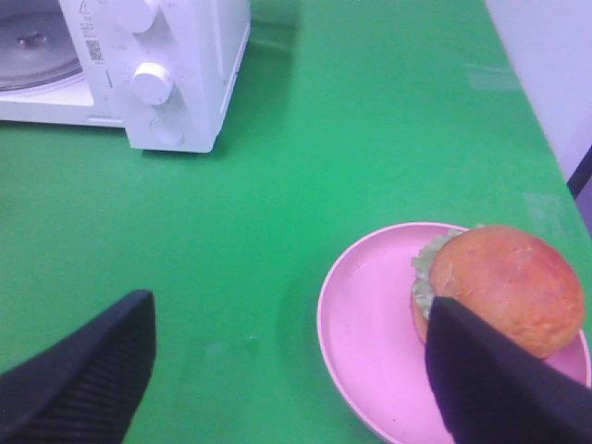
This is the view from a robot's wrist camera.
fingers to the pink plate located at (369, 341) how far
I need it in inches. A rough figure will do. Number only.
11

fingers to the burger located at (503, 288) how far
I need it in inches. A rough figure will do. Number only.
10

